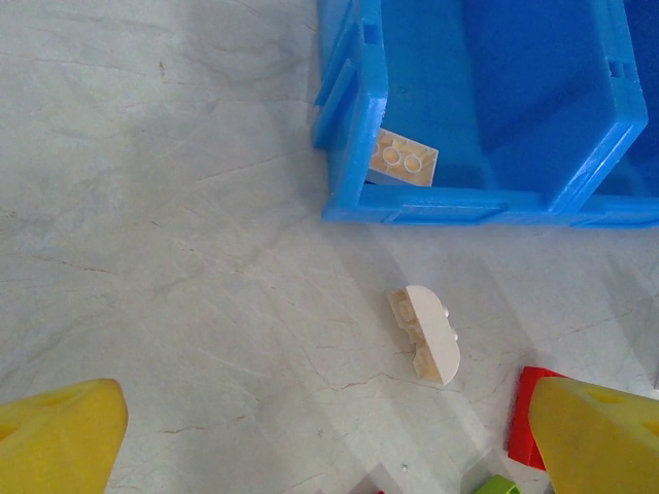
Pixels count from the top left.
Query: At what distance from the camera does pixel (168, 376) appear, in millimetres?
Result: Estimated at 235 mm.
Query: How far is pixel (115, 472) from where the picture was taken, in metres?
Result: Looks like 0.219 m.
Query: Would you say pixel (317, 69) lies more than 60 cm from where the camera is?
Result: no
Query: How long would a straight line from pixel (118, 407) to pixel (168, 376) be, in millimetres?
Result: roughly 154 mm
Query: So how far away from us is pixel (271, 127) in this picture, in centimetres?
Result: Around 28.3 cm.
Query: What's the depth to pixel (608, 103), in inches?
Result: Around 8.5 in.
